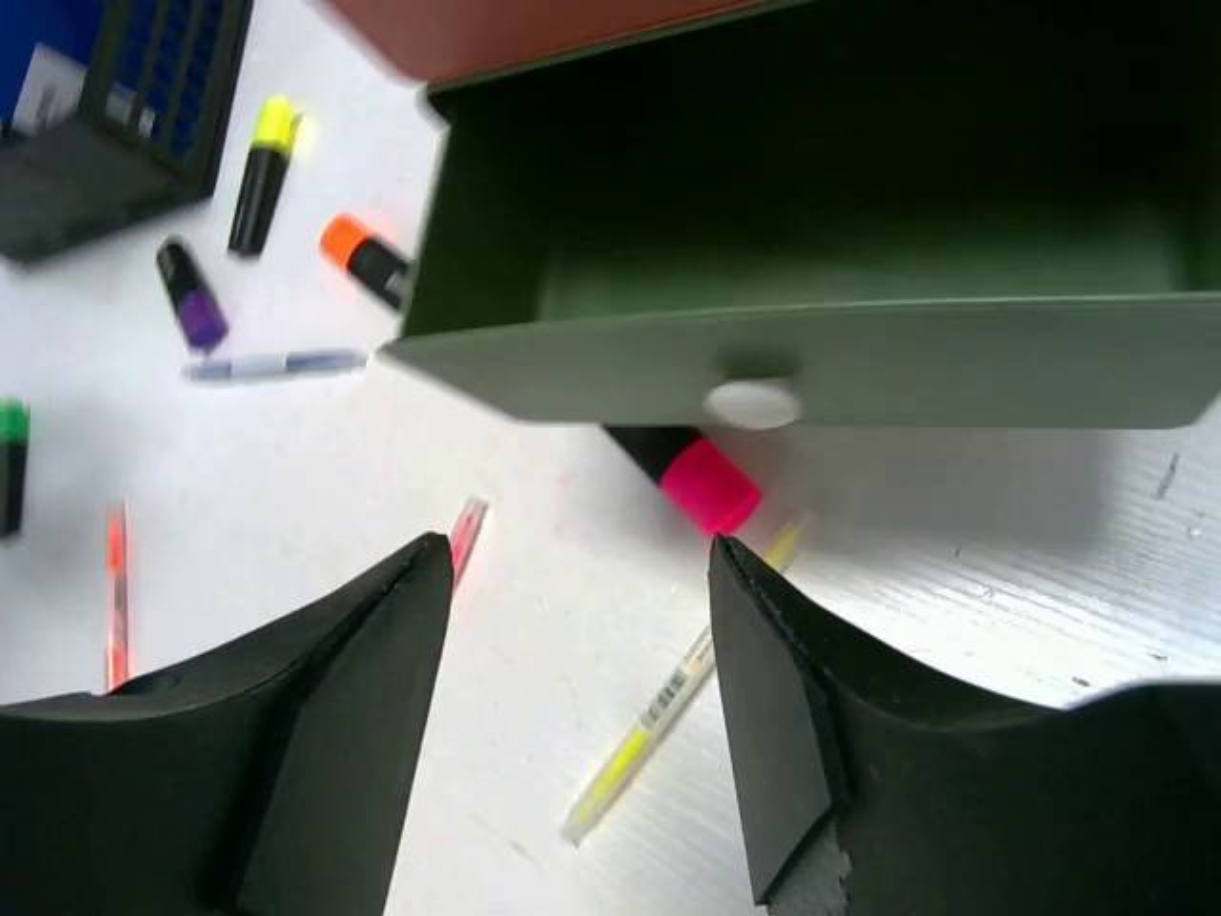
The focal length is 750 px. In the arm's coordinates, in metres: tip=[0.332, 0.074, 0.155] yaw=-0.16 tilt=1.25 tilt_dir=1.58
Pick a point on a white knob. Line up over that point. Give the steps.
White knob: at (760, 401)
Going straight down, the gripper lands at: (771, 628)
Gap right in the image ≈ 0.031 m
Gap up in the image ≈ 0.037 m
Image right, in the arm's axes = (cos(yaw), sin(yaw)) = (cos(-0.16), sin(-0.16)) = (0.987, -0.159)
Image up, in the arm's axes = (-sin(yaw), cos(yaw)) = (0.159, 0.987)
Move = gap right * image right + gap up * image up = 0.031 * (0.987, -0.159) + 0.037 * (0.159, 0.987) = (0.036, 0.032) m
Target = tip + move = (0.332, 0.074) + (0.036, 0.032) = (0.368, 0.106) m
Distance to move = sqrt(0.036^2 + 0.032^2) = 0.048 m
Lined up before moving (within 0.02 m)? 0.048 >= 0.02, so no
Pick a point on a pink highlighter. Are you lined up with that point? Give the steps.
Pink highlighter: at (693, 472)
Going straight down, the gripper lands at: (771, 628)
Gap right in the image ≈ -0.022 m
Gap up in the image ≈ 0.058 m
Image right, in the arm's axes = (cos(yaw), sin(yaw)) = (cos(-0.16), sin(-0.16)) = (0.987, -0.159)
Image up, in the arm's axes = (-sin(yaw), cos(yaw)) = (0.159, 0.987)
Move = gap right * image right + gap up * image up = -0.022 * (0.987, -0.159) + 0.058 * (0.159, 0.987) = (-0.012, 0.061) m
Target = tip + move = (0.332, 0.074) + (-0.012, 0.061) = (0.320, 0.135) m
Distance to move = sqrt((-0.012)^2 + 0.061^2) = 0.062 m
Lined up (within 0.02 m)? 0.062 >= 0.02, so no
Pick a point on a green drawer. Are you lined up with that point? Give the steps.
Green drawer: at (939, 210)
Going straight down, the gripper lands at: (771, 628)
Gap right in the image ≈ 0.075 m
Gap up in the image ≈ 0.099 m
Image right, in the arm's axes = (cos(yaw), sin(yaw)) = (cos(-0.16), sin(-0.16)) = (0.987, -0.159)
Image up, in the arm's axes = (-sin(yaw), cos(yaw)) = (0.159, 0.987)
Move = gap right * image right + gap up * image up = 0.075 * (0.987, -0.159) + 0.099 * (0.159, 0.987) = (0.090, 0.086) m
Target = tip + move = (0.332, 0.074) + (0.090, 0.086) = (0.422, 0.160) m
Distance to move = sqrt(0.090^2 + 0.086^2) = 0.124 m
Lined up (within 0.02 m)? 0.124 >= 0.02, so no
